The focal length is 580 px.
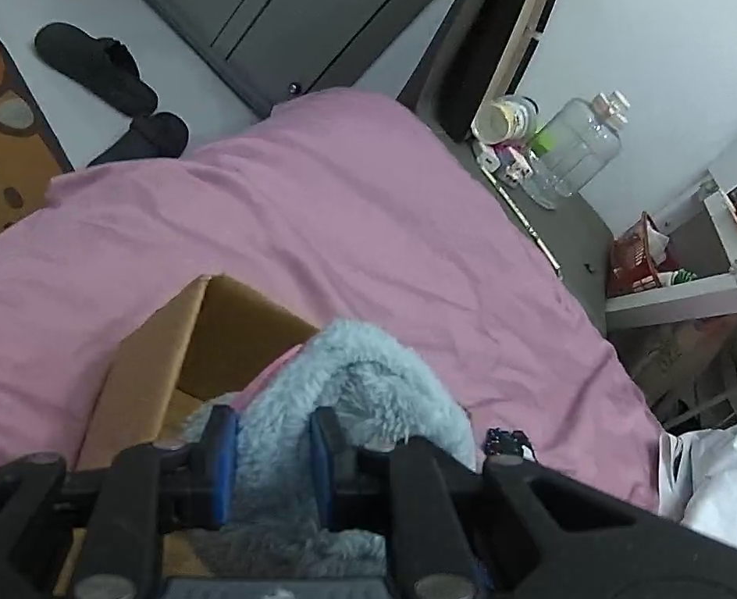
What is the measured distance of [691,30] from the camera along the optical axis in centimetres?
89.0

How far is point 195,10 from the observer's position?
1.252 meters

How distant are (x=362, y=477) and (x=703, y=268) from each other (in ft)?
3.662

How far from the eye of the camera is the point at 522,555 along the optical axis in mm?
76

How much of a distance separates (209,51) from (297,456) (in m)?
1.355

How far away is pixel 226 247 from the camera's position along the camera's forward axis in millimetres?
362

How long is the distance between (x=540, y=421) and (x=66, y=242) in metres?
0.426

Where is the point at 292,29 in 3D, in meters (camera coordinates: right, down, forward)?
(-0.155, -0.603, 1.195)

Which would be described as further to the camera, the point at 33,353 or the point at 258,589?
the point at 33,353

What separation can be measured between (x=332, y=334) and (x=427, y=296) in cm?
32.9

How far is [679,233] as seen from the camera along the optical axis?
3.375 feet

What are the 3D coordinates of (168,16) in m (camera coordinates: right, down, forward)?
(-0.479, -0.711, 1.266)

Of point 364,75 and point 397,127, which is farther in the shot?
point 364,75

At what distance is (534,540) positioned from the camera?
2.86 inches

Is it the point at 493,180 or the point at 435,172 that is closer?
the point at 435,172

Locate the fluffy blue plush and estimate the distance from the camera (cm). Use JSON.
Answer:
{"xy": [364, 387], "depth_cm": 16.3}

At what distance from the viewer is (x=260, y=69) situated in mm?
1269

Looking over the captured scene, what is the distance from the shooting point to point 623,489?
566mm
